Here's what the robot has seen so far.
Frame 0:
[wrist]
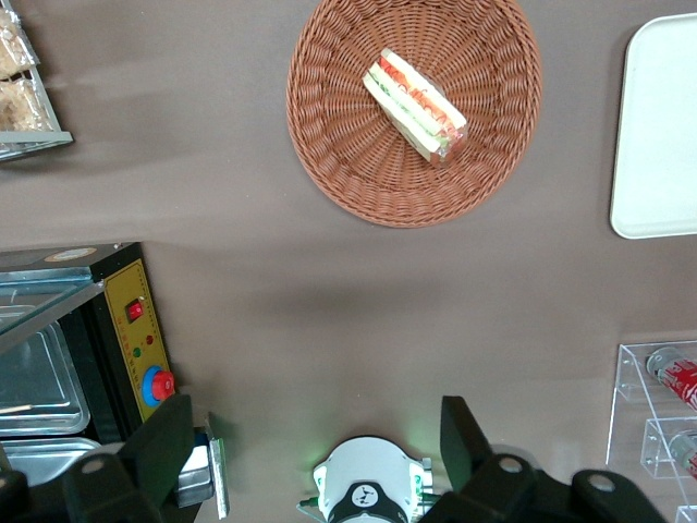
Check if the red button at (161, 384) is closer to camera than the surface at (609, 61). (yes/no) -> no
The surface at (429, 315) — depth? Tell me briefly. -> About 63.1 cm.
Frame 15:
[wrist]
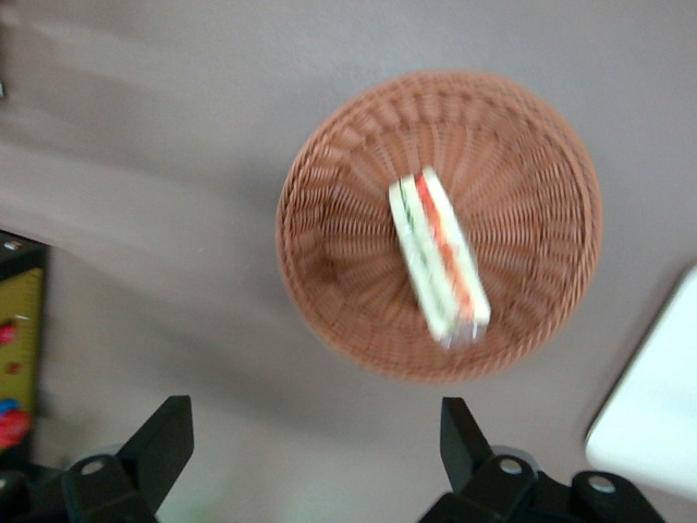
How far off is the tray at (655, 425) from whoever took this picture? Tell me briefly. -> Close to 48.8 cm.
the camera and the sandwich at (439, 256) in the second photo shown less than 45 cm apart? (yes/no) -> yes
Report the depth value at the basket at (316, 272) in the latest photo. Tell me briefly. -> The depth is 43.4 cm.
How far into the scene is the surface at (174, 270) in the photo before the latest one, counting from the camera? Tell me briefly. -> Roughly 62.9 cm from the viewpoint.
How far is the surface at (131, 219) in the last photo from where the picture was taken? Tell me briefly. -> The surface at (131, 219) in the last photo sits about 45.9 cm away.
